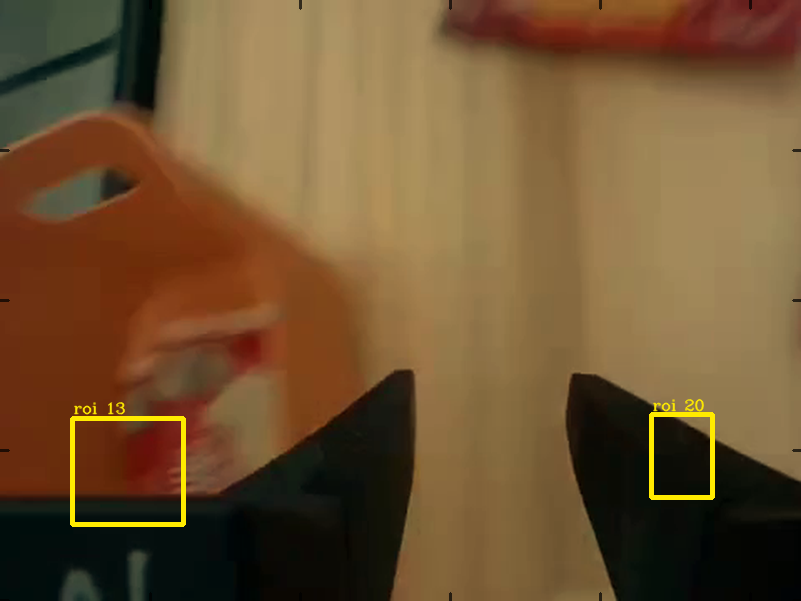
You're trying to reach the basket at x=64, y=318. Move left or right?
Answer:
left
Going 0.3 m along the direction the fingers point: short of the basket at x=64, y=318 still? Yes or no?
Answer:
no
